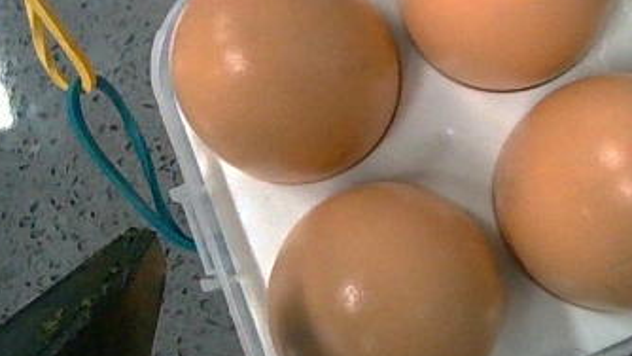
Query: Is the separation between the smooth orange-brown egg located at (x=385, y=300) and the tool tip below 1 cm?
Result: No.
